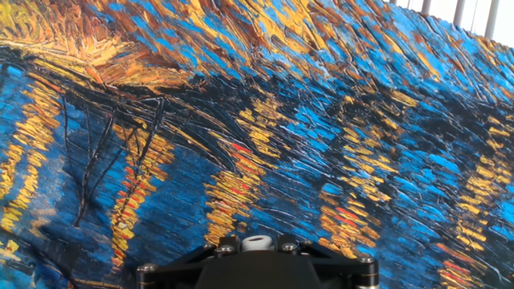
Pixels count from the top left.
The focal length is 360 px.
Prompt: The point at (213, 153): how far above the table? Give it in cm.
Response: 0.0

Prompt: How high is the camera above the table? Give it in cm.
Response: 45.1

